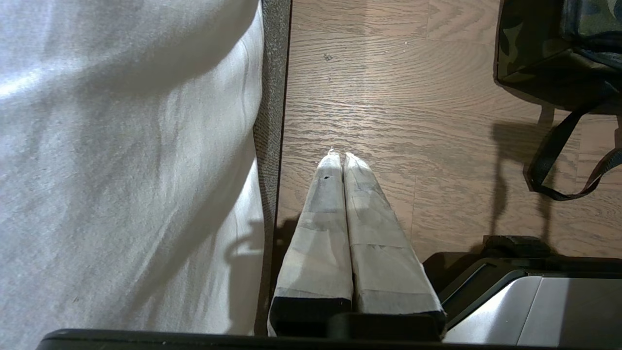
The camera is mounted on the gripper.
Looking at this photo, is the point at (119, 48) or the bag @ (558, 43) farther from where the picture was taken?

the bag @ (558, 43)

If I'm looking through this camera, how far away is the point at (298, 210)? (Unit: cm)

62.2 centimeters

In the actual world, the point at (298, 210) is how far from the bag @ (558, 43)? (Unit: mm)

489 millimeters

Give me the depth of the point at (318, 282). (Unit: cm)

7.1 centimeters

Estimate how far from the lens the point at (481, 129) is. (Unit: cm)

60.5 centimeters

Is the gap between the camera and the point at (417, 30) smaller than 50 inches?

yes

